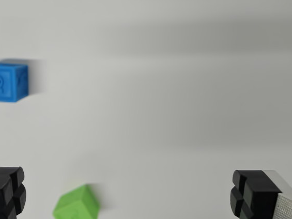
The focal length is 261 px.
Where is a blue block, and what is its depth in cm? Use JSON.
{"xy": [3, 81], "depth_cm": 38.8}
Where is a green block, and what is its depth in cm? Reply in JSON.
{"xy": [76, 209], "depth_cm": 43.1}
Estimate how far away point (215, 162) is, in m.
0.468
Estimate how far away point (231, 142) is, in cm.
46.1
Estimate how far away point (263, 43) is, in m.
0.426
